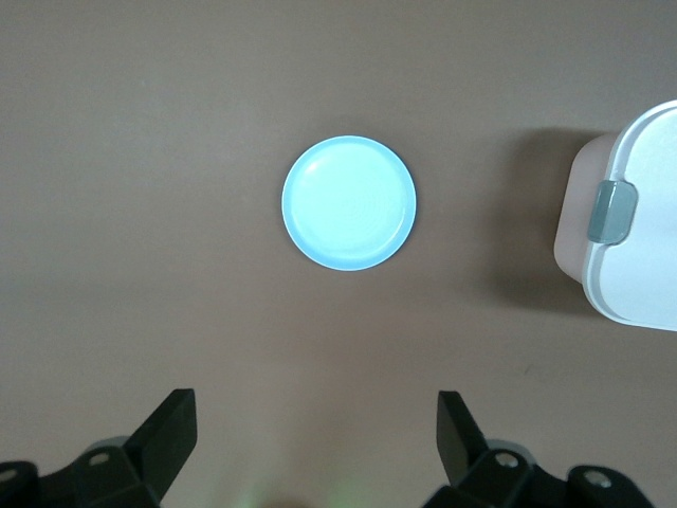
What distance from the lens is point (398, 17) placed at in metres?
0.530

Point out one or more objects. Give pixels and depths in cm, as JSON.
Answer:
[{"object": "box", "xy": [634, 242], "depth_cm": 42.4}]

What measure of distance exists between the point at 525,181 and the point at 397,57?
24.2cm

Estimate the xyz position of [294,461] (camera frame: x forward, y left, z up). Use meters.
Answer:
(0.676, 0.078, -0.337)

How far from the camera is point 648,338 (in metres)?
0.604

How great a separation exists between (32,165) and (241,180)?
0.310m

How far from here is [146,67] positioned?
1.827 ft

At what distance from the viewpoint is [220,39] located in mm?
545

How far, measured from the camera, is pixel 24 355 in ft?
2.157

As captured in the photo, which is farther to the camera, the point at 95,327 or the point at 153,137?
the point at 95,327

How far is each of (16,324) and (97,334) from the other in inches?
5.22

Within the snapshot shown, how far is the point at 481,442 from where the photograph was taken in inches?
4.61

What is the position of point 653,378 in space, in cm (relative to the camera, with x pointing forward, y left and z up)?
(61.7, -47.3, -18.2)

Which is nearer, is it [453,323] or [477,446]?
[477,446]

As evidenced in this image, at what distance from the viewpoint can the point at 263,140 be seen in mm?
570

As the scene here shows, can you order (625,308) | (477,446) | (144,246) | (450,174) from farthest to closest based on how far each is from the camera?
1. (144,246)
2. (450,174)
3. (625,308)
4. (477,446)

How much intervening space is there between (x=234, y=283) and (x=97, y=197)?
235 millimetres

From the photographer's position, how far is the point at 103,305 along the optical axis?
2.078 feet
